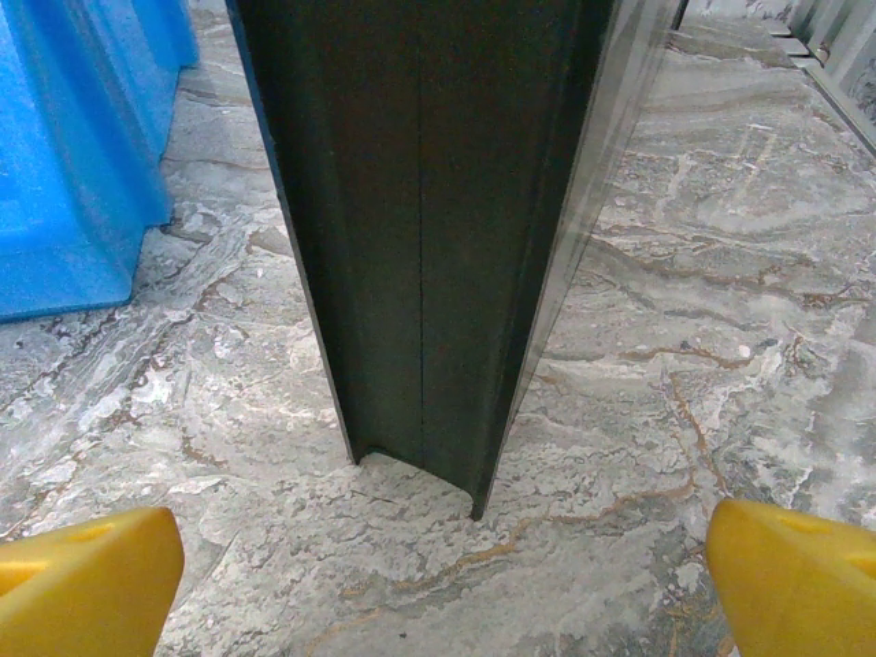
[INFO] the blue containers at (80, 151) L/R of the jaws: left
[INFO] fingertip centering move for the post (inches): left 0.1, up 2.0
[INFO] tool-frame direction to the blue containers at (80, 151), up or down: up
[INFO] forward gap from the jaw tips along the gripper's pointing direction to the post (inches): 0.4
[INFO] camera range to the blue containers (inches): 6.2
